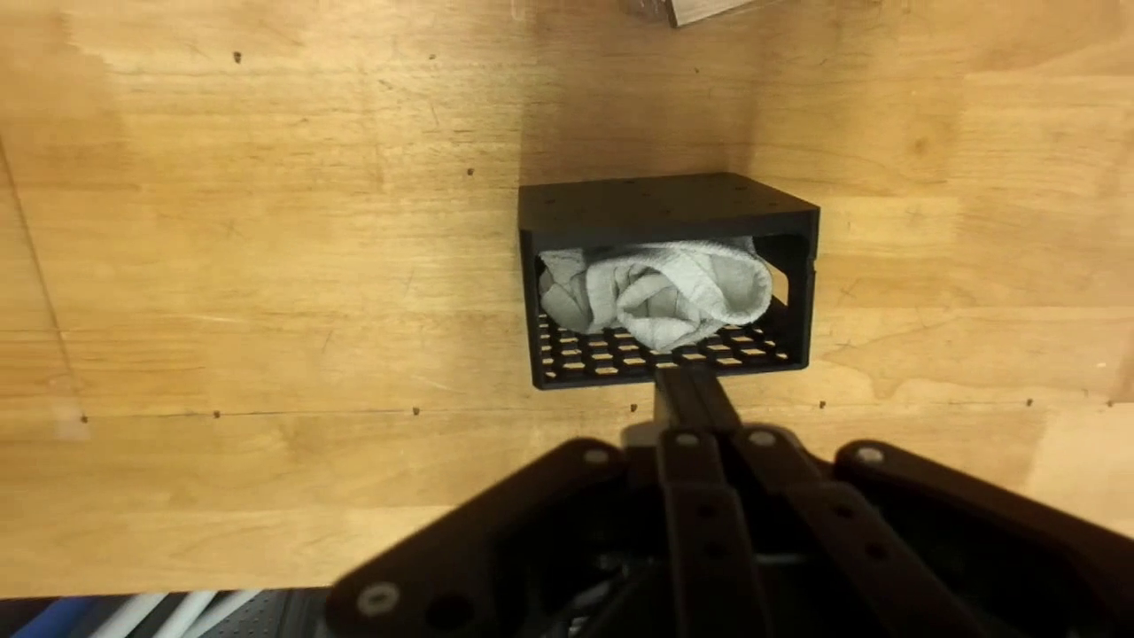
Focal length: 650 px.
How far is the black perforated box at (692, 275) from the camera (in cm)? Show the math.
Actual size ≈ 12.9 cm
Edges: (523, 288), (812, 266)
Size in the image = √((812 - 523)² + (288 - 266)²) = 290 px
Depth = focal length × actual size / size in the image = 650 × 12.9 / 290 = 28.9 cm
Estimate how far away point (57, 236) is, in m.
0.396
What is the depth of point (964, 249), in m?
0.442
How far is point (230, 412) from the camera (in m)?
0.443
